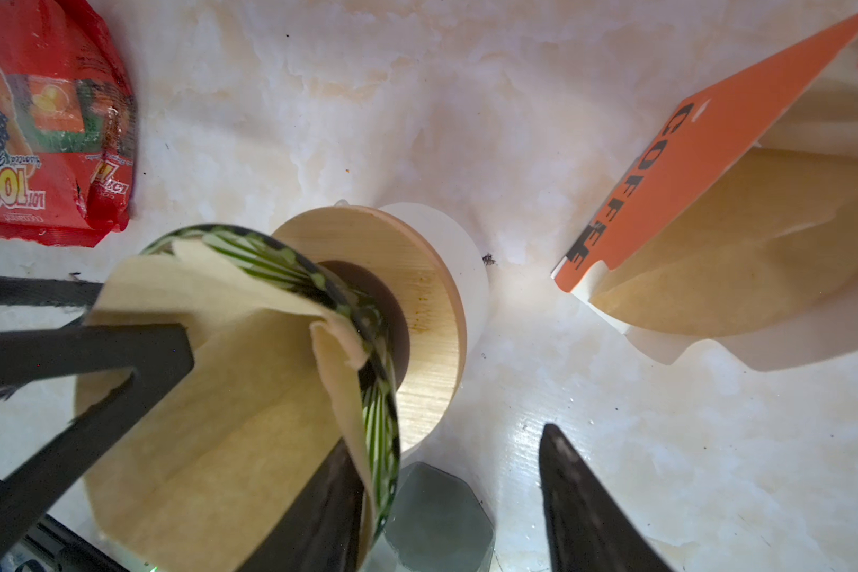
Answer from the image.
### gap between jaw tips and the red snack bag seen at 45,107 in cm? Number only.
35.8

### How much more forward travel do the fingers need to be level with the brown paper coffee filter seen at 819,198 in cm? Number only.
2.8

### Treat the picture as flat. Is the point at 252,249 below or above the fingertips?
above

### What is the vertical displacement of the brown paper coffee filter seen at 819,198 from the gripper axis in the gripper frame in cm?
up: 5.4

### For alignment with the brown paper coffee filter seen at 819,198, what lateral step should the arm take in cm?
right: 10.2

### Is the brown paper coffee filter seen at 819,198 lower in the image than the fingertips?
no

